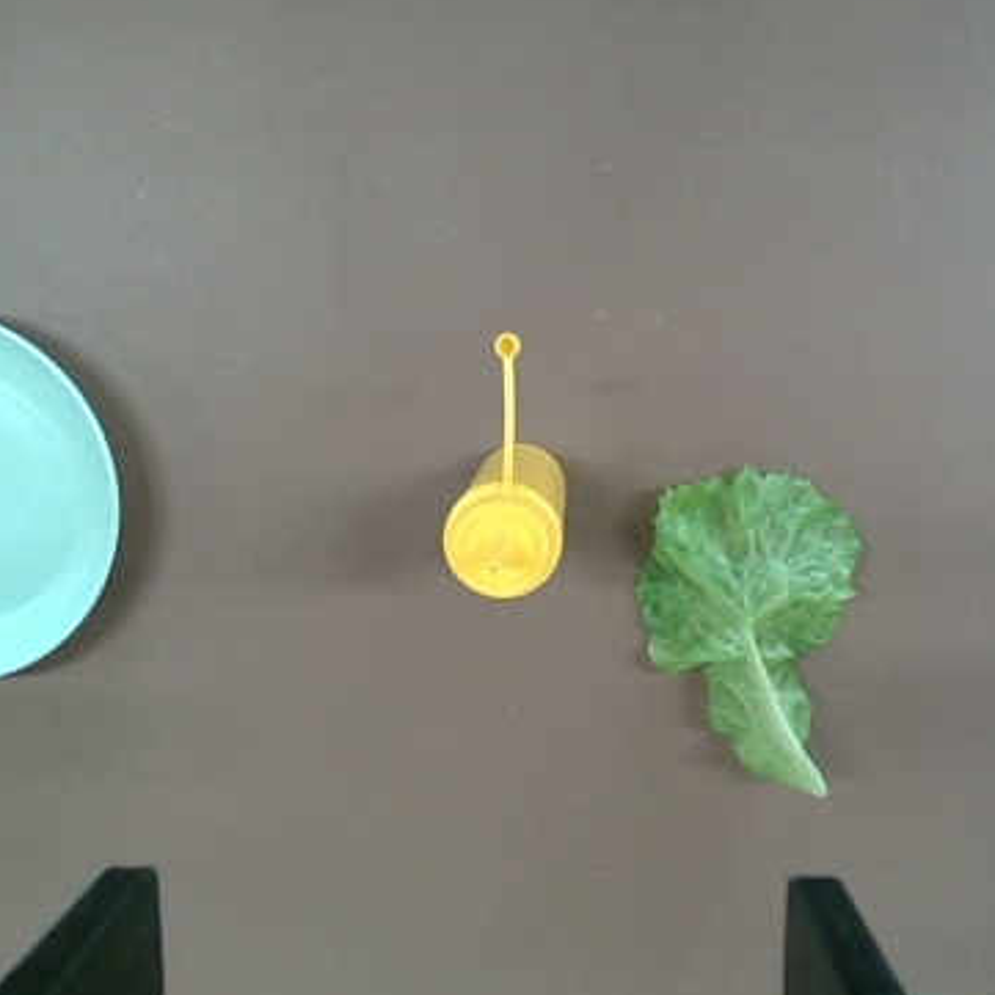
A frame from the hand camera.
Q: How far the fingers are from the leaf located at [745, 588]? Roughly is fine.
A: 40 cm.
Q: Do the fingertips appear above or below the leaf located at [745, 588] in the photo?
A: Below.
